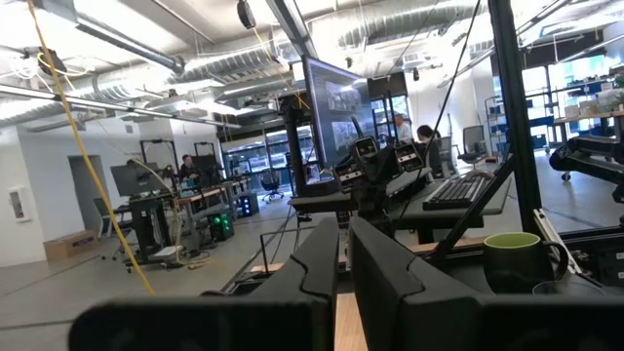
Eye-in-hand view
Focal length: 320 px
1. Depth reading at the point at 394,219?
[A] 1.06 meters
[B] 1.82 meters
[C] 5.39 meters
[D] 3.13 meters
[A]
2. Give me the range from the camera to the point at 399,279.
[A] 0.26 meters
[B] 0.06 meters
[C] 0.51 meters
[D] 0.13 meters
[B]
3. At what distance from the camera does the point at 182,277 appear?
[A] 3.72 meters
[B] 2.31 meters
[A]
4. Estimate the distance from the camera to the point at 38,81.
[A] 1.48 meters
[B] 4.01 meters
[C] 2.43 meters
[B]
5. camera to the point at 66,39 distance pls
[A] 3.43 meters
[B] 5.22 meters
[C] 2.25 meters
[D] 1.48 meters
[A]
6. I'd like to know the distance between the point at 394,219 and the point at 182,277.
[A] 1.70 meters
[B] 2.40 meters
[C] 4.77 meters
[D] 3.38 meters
[D]
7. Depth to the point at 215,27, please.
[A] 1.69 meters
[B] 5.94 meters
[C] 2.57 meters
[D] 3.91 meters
[D]
